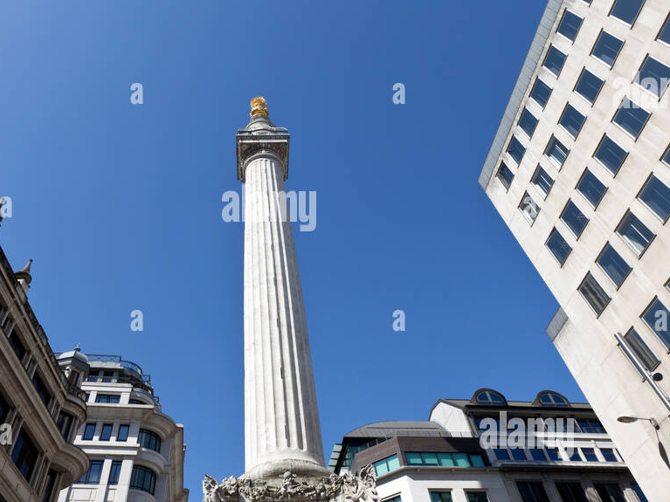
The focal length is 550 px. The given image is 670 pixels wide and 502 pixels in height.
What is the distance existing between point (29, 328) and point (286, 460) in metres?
19.1

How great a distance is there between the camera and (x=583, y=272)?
3441cm

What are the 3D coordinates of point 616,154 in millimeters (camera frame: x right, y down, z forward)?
(15008, -5266, 32120)

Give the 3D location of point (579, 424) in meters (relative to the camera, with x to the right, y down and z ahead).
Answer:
(23.12, 16.78, 56.68)

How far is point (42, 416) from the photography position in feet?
98.5

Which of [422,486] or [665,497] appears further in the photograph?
[422,486]

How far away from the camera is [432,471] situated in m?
46.9

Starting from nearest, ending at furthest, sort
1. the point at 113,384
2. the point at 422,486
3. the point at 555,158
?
the point at 555,158
the point at 422,486
the point at 113,384

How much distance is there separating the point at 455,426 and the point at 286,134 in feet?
114

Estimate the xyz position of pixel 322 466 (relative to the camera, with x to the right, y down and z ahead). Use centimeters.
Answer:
(-55, 780, 2007)

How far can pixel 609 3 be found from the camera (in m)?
33.1

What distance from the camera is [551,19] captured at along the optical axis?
38015mm

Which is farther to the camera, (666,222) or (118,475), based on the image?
(118,475)

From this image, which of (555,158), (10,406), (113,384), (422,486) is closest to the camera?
(10,406)

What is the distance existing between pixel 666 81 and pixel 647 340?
42.0 feet

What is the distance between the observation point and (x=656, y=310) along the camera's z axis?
29284 millimetres

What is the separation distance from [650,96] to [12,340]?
36.0 meters

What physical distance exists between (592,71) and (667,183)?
901 centimetres

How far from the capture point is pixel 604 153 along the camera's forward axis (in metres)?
33.0

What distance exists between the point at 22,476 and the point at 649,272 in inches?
1343

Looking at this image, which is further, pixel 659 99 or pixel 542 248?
pixel 542 248

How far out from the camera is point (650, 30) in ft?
98.7

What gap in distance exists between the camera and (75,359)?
56.5m
